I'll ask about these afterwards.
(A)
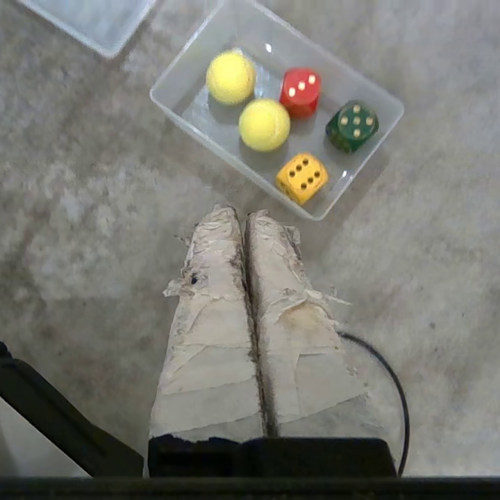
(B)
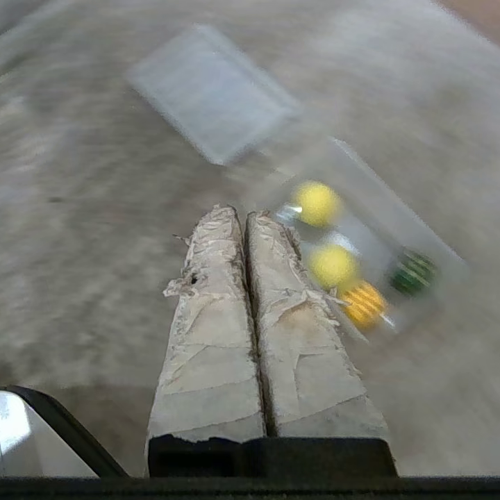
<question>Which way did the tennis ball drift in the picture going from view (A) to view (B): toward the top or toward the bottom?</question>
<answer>toward the bottom</answer>
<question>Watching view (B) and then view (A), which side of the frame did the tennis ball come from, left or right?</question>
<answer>right</answer>
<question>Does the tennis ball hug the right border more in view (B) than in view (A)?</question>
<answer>yes</answer>
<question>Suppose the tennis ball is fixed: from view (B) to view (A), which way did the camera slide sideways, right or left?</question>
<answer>right</answer>
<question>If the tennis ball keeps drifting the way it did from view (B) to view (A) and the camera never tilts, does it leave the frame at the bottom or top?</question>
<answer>top</answer>
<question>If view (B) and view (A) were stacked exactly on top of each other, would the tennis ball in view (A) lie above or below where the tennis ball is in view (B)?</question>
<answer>above</answer>
